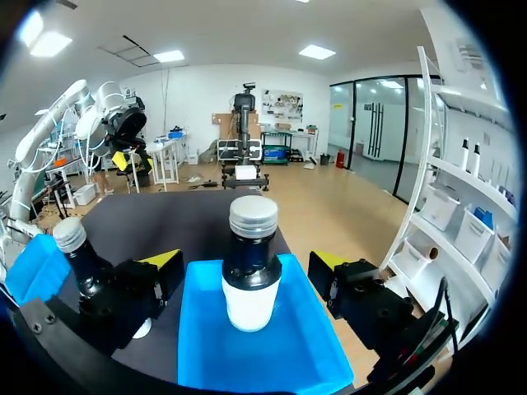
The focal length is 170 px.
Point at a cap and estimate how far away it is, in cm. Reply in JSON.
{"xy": [253, 218], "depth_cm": 12.9}
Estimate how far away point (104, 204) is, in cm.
50.0
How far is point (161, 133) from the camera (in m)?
3.759
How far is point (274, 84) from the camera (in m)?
3.849
